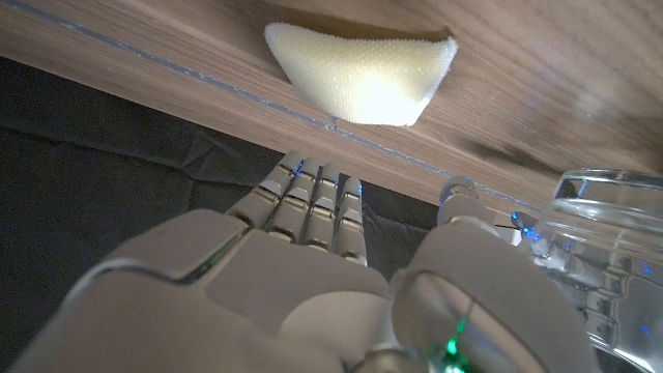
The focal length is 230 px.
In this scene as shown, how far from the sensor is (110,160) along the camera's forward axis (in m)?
0.436

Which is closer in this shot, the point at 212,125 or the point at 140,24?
the point at 140,24

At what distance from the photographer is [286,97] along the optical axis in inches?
9.43

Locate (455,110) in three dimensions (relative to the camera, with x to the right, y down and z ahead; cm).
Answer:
(9.4, -6.1, 18.1)

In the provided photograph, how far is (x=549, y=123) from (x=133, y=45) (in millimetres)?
359

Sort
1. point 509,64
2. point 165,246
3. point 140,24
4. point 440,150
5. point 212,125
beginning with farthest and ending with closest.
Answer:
point 212,125, point 440,150, point 140,24, point 509,64, point 165,246

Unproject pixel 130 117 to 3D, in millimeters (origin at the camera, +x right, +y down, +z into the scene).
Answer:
(-397, -138, 444)

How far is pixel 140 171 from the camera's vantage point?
0.448 meters

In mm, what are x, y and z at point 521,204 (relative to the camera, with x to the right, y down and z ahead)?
(330, 16, 408)

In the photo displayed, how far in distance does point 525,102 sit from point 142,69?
38.1cm

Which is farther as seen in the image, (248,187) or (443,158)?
(248,187)

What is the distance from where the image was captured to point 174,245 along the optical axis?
6.1 centimetres

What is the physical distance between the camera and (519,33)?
10.7 cm

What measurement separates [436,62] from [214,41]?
0.533 ft

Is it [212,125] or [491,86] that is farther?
[212,125]

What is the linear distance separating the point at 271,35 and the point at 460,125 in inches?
6.48

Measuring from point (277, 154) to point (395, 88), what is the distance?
41.3 centimetres

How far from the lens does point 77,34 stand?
0.229m

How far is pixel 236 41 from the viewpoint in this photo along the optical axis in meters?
0.170

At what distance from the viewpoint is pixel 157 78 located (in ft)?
0.933

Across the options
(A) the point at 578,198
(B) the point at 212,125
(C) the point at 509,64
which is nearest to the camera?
(C) the point at 509,64

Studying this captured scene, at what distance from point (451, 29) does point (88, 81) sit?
21.54 inches

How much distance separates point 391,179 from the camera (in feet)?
1.577
